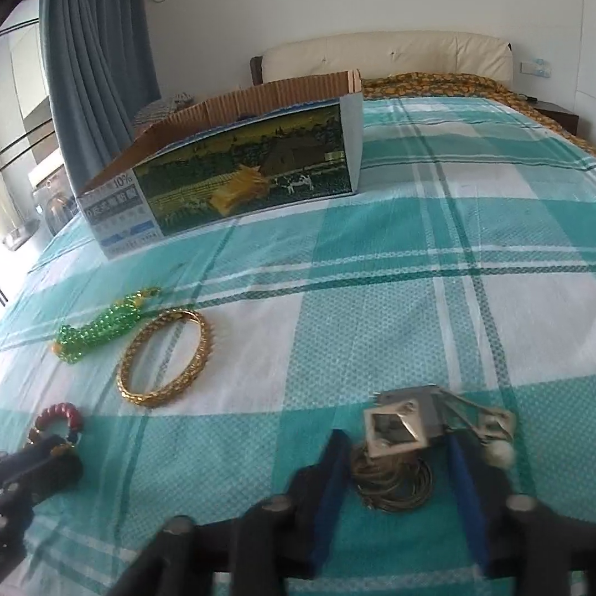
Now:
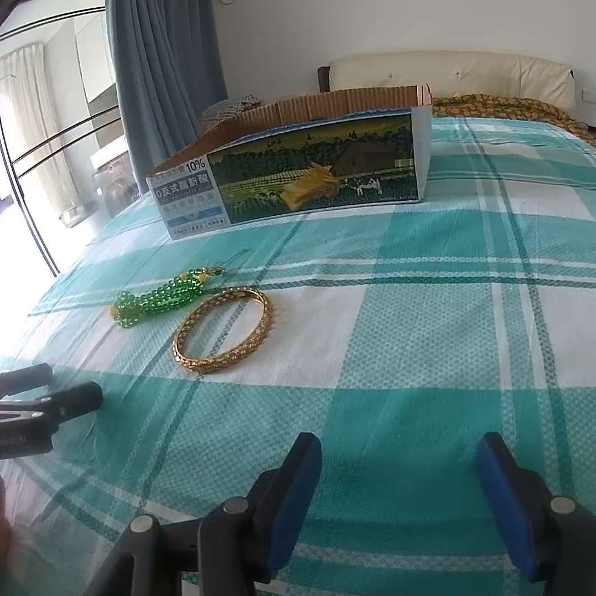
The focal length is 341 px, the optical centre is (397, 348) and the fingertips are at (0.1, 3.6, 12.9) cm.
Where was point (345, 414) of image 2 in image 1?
[294, 438]
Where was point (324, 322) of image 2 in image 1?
[263, 339]
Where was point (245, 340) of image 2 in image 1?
[186, 367]
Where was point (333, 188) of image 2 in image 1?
[264, 188]
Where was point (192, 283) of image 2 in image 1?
[129, 308]
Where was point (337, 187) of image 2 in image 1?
[268, 187]
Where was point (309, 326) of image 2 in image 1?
[248, 344]
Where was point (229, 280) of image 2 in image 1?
[166, 301]
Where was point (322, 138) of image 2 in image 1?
[248, 138]
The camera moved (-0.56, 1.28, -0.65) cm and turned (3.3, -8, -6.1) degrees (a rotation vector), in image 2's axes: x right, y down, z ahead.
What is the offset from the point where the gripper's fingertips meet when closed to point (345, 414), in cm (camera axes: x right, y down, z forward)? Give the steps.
In image 1: (294, 438)
Lens distortion: too large to triangulate
Estimated depth ≈ 14.0 cm
Right of the camera = (x − centre x) × depth / focal length = (345 − 397) × 14.0 / 341 = -2.1 cm
Down from the camera = (y − centre y) × depth / focal length = (414 − 348) × 14.0 / 341 = 2.7 cm
From the fingertips = (right, down, depth) − fingertips = (-2.1, 2.7, 14.0) − (0.1, 3.6, 12.9) = (-2.2, -0.9, 1.1) cm
Between the fingers? maybe
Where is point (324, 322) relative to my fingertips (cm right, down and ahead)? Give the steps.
In image 1: (263, 339)
Lens distortion: small
Without the rotation = (263, 339) rotated by (-3.3, 8, 6.1) degrees = (316, 347)
Disparity in y = 347 − 322 = 25 px
Pixels from centre = 347 − 348 = -1 px
Depth = (focal length × move down − pixels from centre × move ahead) / disparity = (341 × 1.28 − (-1) × (-0.65)) / 25 = (436.48 − 0.65) / 25 = 435.83 / 25 = 17.4 cm
Right of the camera = (x − centre x) × depth / focal length = (324 − 397) × 17.4 / 341 = -3.7 cm
Down from the camera = (y − centre y) × depth / focal length = (322 − 348) × 17.4 / 341 = -1.3 cm
From the fingertips = (right, down, depth) − fingertips = (-3.7, -1.3, 17.4) − (0.1, 3.6, 12.9) = (-3.8, -4.9, 4.5) cm
Between the fingers? no
